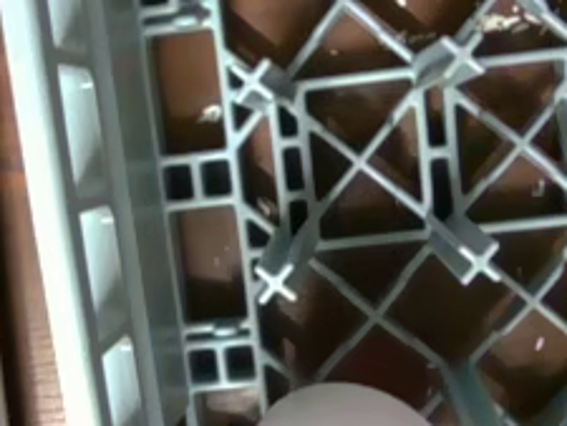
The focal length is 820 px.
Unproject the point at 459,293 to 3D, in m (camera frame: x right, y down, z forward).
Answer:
(0.063, 0.029, 0.294)

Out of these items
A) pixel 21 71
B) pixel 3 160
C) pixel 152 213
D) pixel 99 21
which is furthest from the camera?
pixel 3 160

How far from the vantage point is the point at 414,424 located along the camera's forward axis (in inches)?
9.67

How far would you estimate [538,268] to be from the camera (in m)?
0.289

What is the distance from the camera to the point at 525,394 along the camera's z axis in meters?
0.301

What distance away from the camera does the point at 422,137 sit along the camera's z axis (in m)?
0.282

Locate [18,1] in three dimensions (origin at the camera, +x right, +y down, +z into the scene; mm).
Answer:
(-65, -52, 204)

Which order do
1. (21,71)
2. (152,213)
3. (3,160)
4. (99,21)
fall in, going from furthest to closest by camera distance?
(3,160) > (152,213) > (99,21) > (21,71)

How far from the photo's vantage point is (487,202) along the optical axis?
288 millimetres

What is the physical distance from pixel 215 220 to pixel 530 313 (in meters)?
0.119

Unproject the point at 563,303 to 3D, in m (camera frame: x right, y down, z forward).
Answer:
(0.102, 0.033, 0.299)

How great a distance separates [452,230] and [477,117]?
4.5cm

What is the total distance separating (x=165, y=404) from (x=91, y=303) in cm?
6.2

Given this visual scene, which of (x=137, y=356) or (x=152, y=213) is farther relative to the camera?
(x=152, y=213)

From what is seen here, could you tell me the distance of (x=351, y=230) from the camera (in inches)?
11.51

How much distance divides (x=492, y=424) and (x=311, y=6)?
0.154 metres

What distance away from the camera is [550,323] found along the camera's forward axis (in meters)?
0.298

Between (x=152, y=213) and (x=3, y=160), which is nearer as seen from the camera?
(x=152, y=213)

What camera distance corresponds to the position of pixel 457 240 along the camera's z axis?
0.240m

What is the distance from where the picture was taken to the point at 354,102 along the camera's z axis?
0.289 meters

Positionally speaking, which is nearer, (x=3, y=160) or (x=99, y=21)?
(x=99, y=21)

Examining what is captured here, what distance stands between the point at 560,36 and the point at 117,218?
15.5 cm
